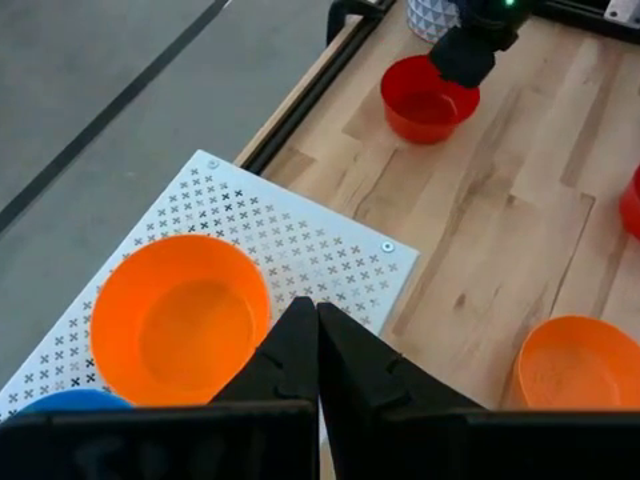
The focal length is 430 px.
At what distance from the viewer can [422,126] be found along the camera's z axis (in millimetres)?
528

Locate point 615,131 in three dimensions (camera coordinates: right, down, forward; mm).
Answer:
(370, -137, 576)

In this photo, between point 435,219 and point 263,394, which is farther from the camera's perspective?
point 435,219

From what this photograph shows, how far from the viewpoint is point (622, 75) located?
620mm

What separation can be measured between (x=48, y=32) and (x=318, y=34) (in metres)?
1.292

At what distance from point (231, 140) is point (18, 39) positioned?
4.224 ft

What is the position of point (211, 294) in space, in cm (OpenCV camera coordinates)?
(-8.4, 4.2, 32.7)

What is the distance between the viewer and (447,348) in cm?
44.8

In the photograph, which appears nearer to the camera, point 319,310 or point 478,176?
point 319,310

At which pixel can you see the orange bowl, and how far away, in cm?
(178,320), 31.3 cm

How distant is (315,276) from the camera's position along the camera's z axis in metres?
0.335

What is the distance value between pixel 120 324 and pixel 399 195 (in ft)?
1.166

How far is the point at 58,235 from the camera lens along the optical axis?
1.443 m

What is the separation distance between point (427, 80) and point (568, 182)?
0.214 metres

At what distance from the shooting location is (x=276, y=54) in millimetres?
1845

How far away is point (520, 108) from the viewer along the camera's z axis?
1.945 feet

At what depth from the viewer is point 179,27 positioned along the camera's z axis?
1944mm

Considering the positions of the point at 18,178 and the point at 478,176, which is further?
the point at 18,178

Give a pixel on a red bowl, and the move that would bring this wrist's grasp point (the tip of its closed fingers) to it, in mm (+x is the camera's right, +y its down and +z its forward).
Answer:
[424, 99], offset (137, -207, 478)
